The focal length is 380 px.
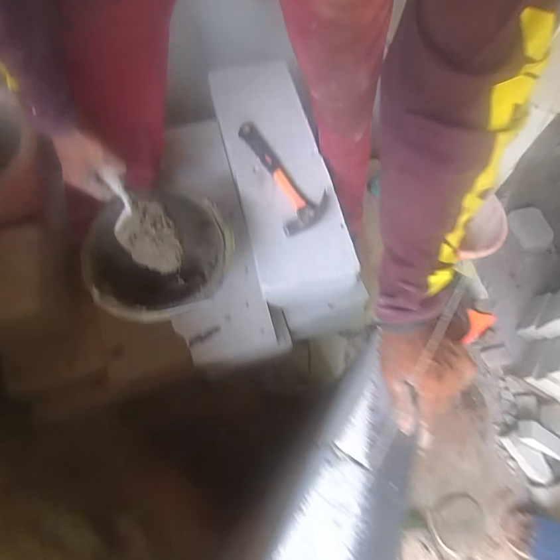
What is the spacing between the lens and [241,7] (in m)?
1.295

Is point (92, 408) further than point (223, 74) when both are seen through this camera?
No

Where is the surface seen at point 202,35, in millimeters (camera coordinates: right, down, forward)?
(-273, -863, 1338)

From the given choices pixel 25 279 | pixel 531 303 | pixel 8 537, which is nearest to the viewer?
pixel 8 537

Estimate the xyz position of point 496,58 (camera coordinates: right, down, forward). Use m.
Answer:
(0.135, -0.138, 0.236)

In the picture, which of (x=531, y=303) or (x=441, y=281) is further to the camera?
(x=531, y=303)

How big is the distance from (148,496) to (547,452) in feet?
5.204

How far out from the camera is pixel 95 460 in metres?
0.790

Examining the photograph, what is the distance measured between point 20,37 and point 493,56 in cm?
48.9

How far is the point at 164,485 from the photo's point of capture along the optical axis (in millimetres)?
849

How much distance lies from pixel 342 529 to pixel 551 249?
232.8cm

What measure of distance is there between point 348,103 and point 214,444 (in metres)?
0.813

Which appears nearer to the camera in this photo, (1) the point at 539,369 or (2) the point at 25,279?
(2) the point at 25,279

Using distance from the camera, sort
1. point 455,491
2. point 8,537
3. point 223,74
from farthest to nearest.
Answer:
point 455,491 → point 223,74 → point 8,537

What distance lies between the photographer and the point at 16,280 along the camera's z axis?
73.7cm

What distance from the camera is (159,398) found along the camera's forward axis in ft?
2.954

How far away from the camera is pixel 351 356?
1.784 m

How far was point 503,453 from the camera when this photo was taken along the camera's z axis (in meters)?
1.639

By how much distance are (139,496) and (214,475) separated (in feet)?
0.560

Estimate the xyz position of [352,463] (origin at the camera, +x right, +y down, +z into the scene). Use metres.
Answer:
(0.082, 0.208, 0.430)

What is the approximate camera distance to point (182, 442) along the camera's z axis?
900mm

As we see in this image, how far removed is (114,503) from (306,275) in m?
0.614

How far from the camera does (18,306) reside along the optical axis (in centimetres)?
72.6
